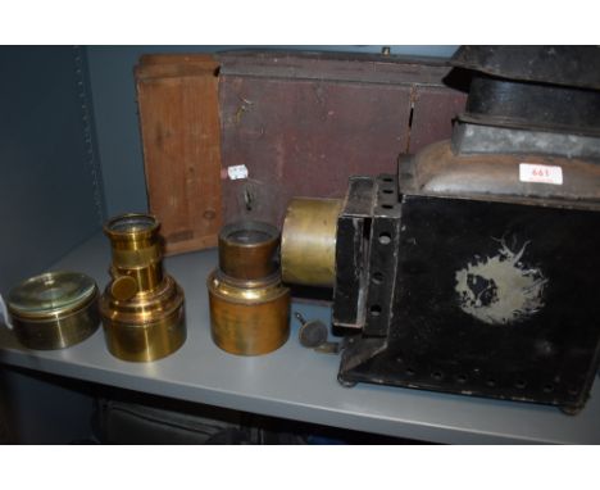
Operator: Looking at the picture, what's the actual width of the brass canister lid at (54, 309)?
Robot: I'd put it at 11.3 cm.
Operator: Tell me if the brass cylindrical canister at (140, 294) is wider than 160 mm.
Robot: no
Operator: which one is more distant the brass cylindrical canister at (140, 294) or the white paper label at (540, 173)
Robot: The brass cylindrical canister is further.
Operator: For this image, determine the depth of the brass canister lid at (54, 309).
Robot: Looks like 91.4 cm.
